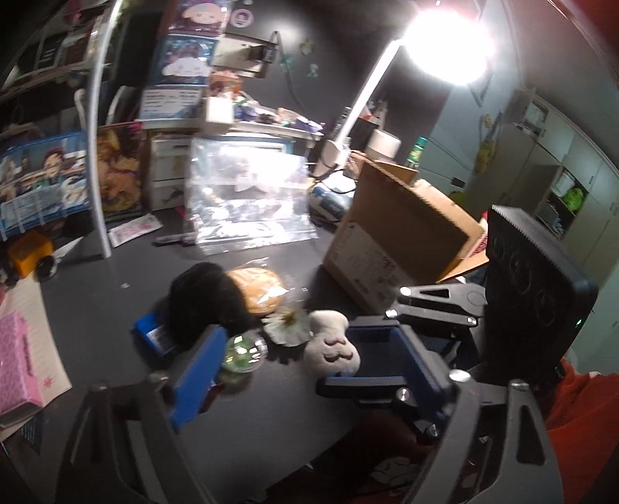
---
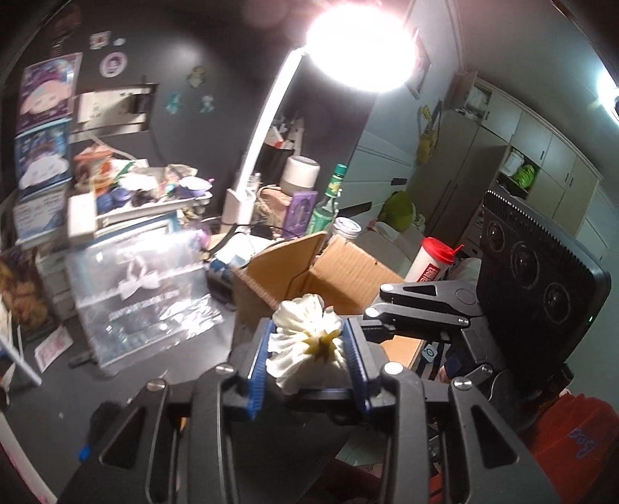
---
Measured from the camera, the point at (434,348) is 85.3 cm away.
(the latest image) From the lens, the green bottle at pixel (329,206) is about 51.9 cm away.
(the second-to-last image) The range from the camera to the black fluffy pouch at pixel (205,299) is 19.2 cm.
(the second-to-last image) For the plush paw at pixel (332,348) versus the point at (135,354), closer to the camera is the plush paw at pixel (332,348).
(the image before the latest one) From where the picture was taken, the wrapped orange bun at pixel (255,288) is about 27.0 cm away.
